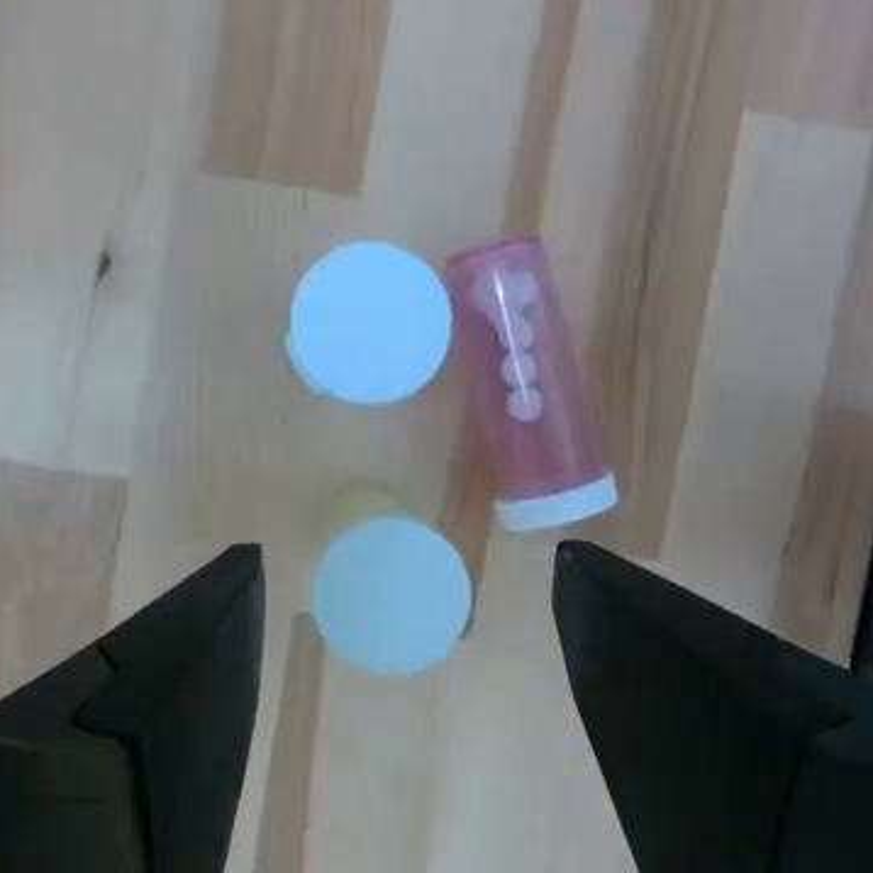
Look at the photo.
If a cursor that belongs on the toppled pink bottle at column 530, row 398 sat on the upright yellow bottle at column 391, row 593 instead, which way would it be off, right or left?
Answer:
left
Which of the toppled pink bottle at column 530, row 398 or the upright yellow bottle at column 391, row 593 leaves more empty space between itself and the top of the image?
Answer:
the upright yellow bottle
